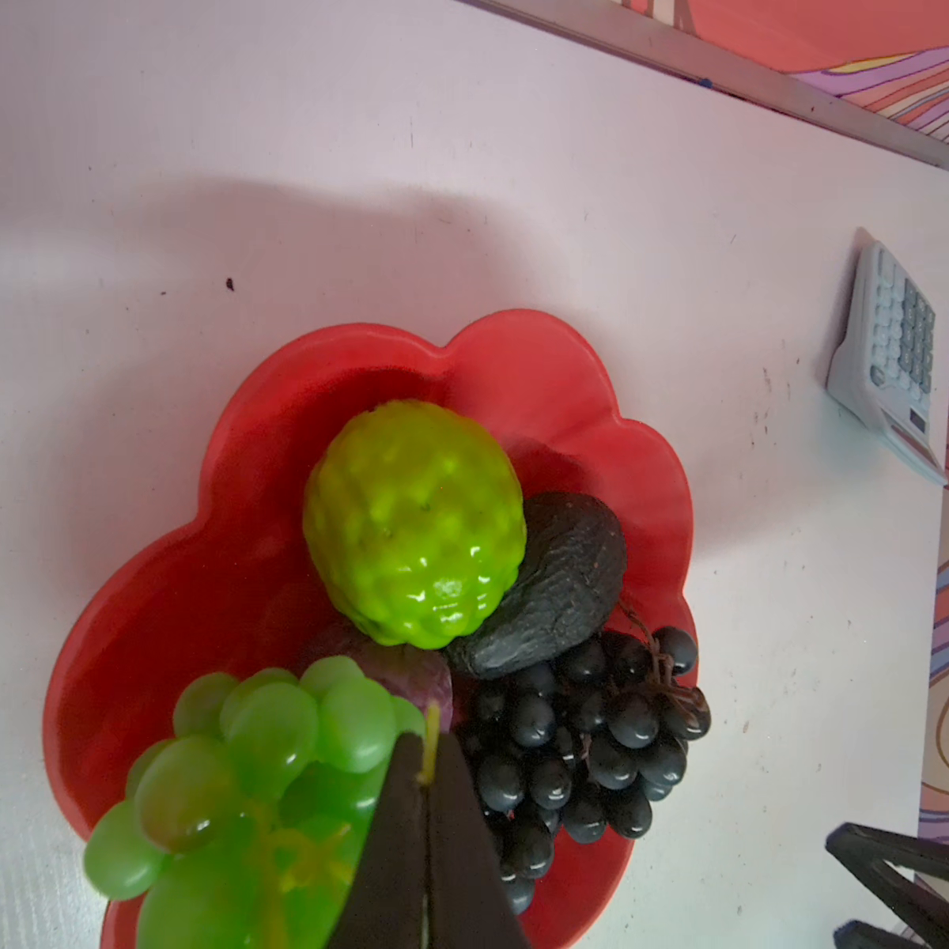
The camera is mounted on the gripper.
The bumpy lime-green ball measures three inches across.
Measured in 3D, the distance from the red flower-shaped fruit bowl seen at (135, 644) to the bumpy lime-green ball seen at (414, 496) is three inches.
